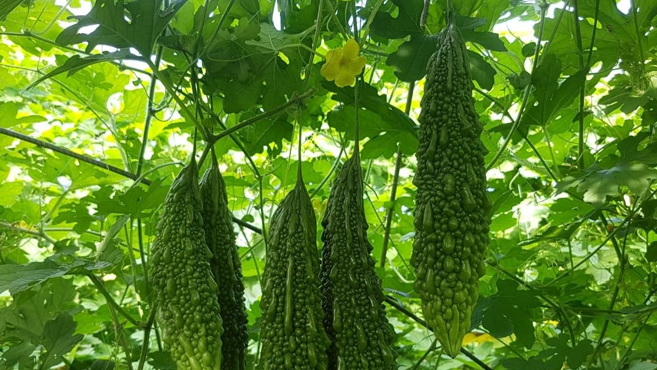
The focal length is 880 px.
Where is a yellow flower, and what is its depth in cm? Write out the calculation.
Position in the image: (344, 64)
Edge pixels: (331, 80), (357, 43)
Size in pixels = sqrt((357 - 331)^2 + (80 - 43)^2) = 45 px
Actual size: about 3.7 cm
Depth = focal length * actual size / size in pixels = 880 * 3.7 / 45 = 72.4 cm
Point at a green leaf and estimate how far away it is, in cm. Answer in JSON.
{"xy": [130, 27], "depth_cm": 67.2}
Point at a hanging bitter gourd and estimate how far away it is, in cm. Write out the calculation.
Position in the image: (448, 196)
Edge pixels: (450, 26), (450, 354)
Size in pixels = 354 - 26 = 328 px
Actual size: about 24.3 cm
Depth = focal length * actual size / size in pixels = 880 * 24.3 / 328 = 65.2 cm
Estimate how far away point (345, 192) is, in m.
0.703
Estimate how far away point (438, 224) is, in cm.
64.4
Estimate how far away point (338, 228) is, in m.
0.699
